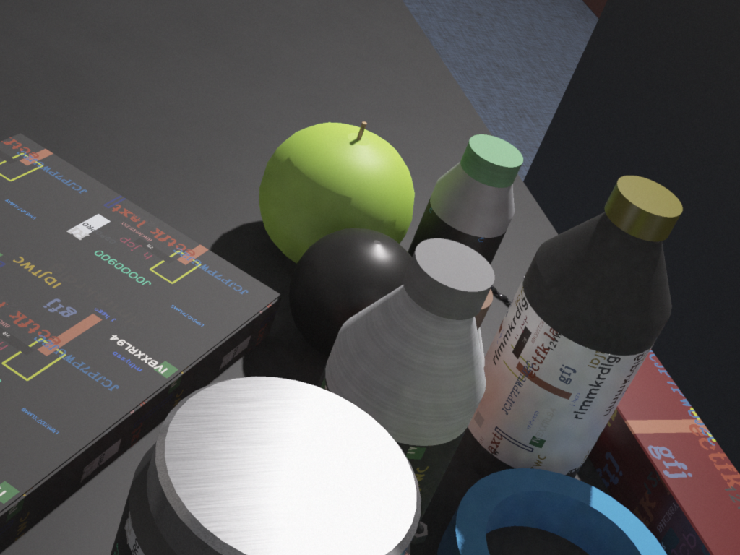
farther target (the surface at (354,418), the ball @ (342,281))	the ball @ (342,281)
farther target (the surface at (184,373), the surface at (40,173))	the surface at (40,173)
farther target (the surface at (609,503), the surface at (593,196))	the surface at (593,196)
